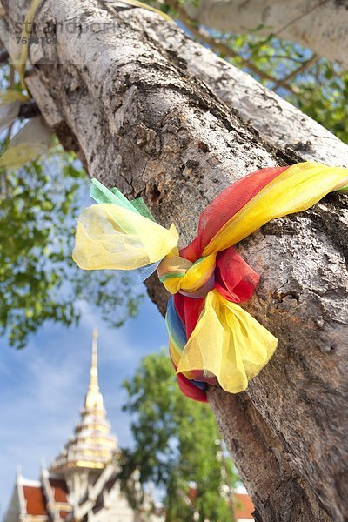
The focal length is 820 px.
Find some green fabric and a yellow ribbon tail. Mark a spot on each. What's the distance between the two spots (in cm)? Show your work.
Green fabric: at (118, 199), depth ≈ 116.6 cm
Yellow ribbon tail: at (119, 239), depth ≈ 110.9 cm
Gap across the image ≈ 5.9 cm
Depth gap = 116.6 - 110.9 = 5.7 cm
Total distance = sqrt(gap across the image^2 + depth gap^2) = sqrt(5.9^2 + 5.7^2) = 8.2 cm
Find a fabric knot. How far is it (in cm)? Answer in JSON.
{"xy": [187, 274], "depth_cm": 111.6}
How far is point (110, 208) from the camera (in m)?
1.123
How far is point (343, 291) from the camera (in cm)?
105.1
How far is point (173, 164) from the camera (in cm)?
128.8
